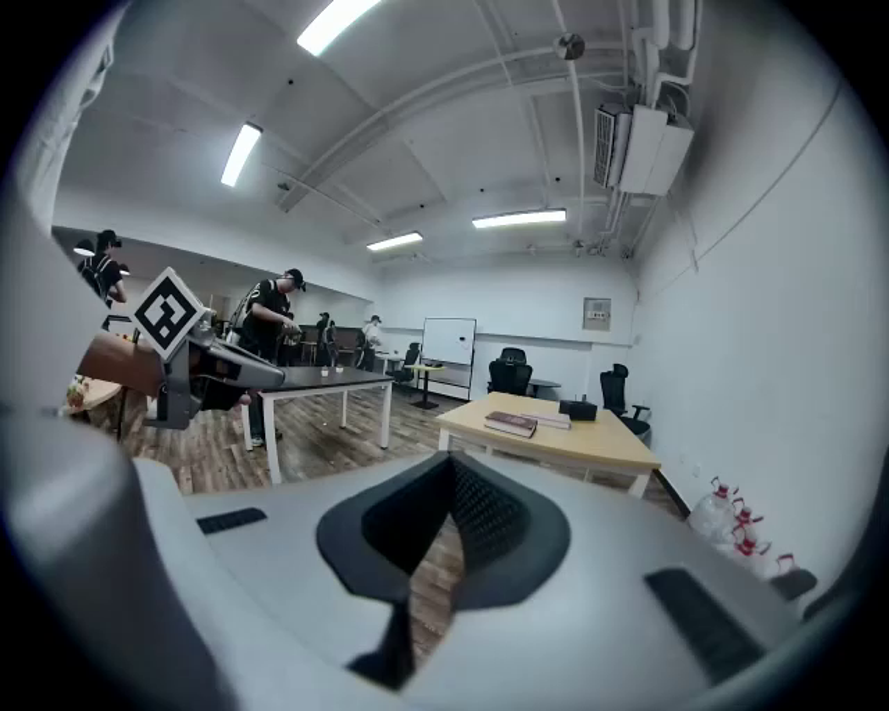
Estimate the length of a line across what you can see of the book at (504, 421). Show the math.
Physical span ≈ 22.1 cm
Edge pixels: (487, 417), (535, 429)
Apparent span = √((535 − 487)² + (429 − 417)²) = 49 px
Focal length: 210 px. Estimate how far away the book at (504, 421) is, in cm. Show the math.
Distance = focal length × physical span / apparent span = 210 × 22.1 / 49 = 94.7 cm
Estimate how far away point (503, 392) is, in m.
2.494
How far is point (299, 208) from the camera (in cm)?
302.7
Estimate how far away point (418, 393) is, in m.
4.564
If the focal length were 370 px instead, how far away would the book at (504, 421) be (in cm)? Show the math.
Distance = focal length × physical span / apparent span = 370 × 22.1 / 49 = 166.9 cm
